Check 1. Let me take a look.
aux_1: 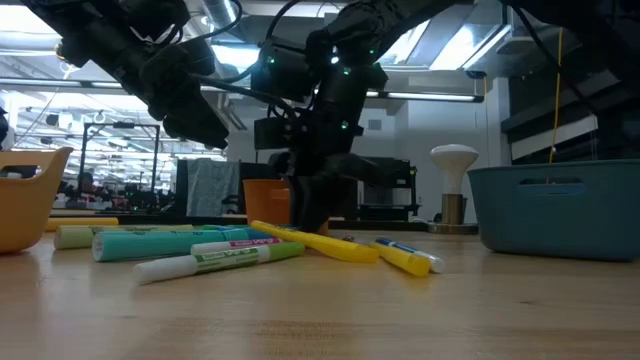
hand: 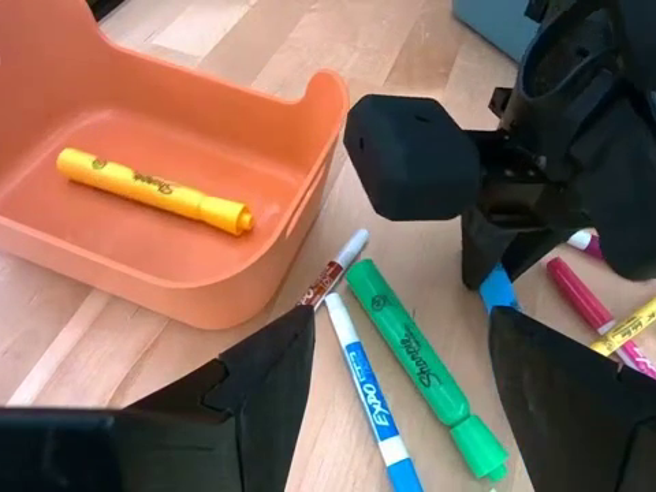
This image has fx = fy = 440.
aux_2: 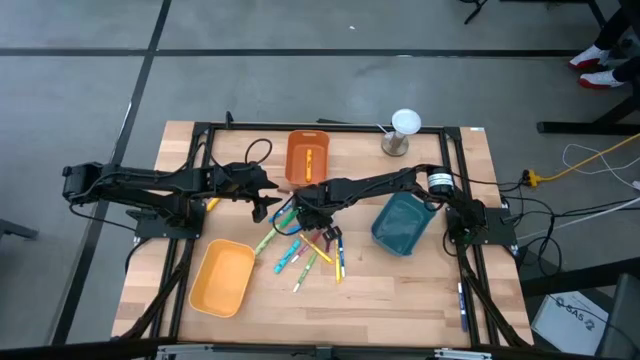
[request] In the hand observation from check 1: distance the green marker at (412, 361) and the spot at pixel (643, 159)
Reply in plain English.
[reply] The straight-line distance between the green marker at (412, 361) and the spot at pixel (643, 159) is 13.2 centimetres.
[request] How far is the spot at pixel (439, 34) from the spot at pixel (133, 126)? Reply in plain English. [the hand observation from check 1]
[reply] The spot at pixel (439, 34) and the spot at pixel (133, 126) are 27.7 centimetres apart.
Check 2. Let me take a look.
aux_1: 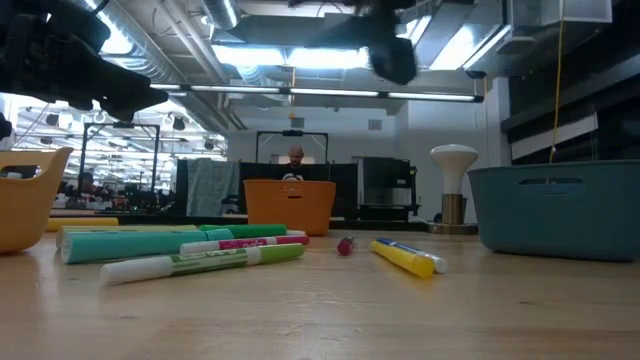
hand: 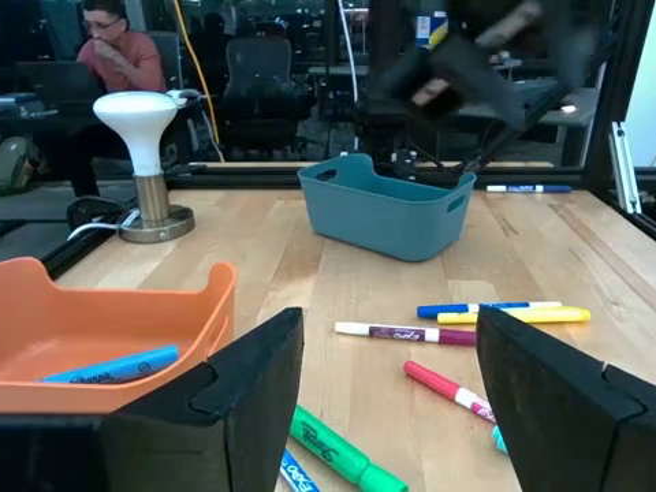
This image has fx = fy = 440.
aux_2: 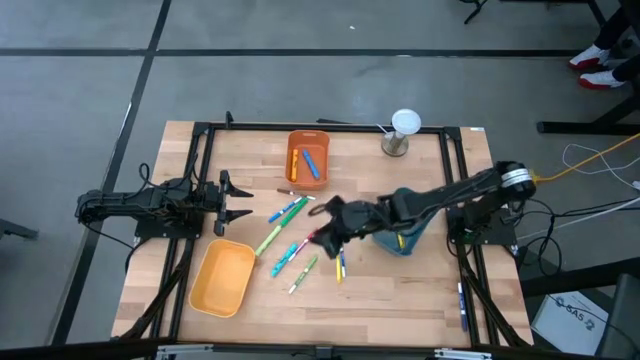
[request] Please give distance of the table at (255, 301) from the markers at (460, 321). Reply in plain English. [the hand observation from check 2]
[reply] The markers at (460, 321) lie at a distance from the table at (255, 301) of about 20.0 centimetres.
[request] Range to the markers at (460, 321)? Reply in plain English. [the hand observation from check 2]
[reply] The scene depth at the markers at (460, 321) is 39.3 centimetres.
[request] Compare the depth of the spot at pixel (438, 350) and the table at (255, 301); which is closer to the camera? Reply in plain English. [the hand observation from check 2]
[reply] Of the spot at pixel (438, 350) and the table at (255, 301), the shallower in depth is the spot at pixel (438, 350).
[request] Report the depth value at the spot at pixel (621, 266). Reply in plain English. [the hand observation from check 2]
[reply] The distance between the lens and the spot at pixel (621, 266) is 48.6 centimetres.
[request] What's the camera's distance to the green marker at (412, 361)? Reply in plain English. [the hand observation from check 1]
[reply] Looking through the camera, the green marker at (412, 361) is about 21.6 centimetres away.
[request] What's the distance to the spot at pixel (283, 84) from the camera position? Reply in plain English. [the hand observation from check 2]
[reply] From where the picture was taken, the spot at pixel (283, 84) is about 314.5 centimetres away.
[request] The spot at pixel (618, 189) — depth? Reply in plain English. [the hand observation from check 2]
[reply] The spot at pixel (618, 189) has a depth from the camera of 66.2 centimetres.
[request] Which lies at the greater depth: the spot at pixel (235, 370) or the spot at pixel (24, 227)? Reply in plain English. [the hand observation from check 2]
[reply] For the spot at pixel (235, 370) versus the spot at pixel (24, 227), the deeper object is the spot at pixel (24, 227).
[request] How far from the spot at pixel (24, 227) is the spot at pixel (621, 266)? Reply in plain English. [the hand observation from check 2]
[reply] From the spot at pixel (621, 266) to the spot at pixel (24, 227) it is 332.7 centimetres.
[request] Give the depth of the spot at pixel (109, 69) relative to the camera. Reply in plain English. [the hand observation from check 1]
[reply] The picture puts the spot at pixel (109, 69) at a depth of 28.9 centimetres.
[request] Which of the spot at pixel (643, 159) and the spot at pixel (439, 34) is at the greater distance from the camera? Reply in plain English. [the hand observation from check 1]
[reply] Comparing the spot at pixel (439, 34) and the spot at pixel (643, 159), the more distant object is the spot at pixel (439, 34).
